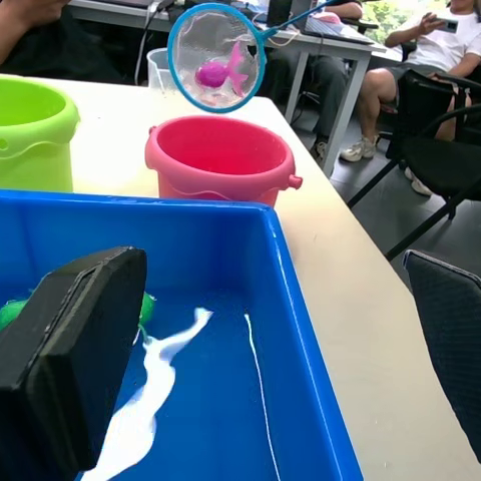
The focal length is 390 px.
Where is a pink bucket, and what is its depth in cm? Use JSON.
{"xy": [234, 150], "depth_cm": 32.4}
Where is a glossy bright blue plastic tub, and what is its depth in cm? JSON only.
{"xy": [218, 255], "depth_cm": 25.7}
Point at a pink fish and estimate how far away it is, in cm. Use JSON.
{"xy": [211, 75], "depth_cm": 31.4}
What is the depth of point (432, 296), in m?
0.087
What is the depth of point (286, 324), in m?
0.187
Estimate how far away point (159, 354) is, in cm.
22.5
